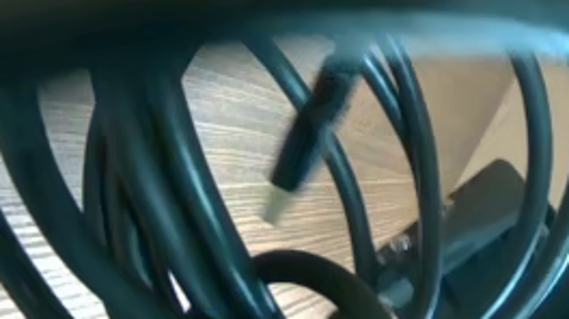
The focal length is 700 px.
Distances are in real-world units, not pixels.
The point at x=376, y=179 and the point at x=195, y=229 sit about 515 mm from each other.
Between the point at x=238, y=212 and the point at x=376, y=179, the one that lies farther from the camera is the point at x=376, y=179.
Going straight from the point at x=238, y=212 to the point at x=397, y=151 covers 244 mm.
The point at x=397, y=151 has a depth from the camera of 629 mm.
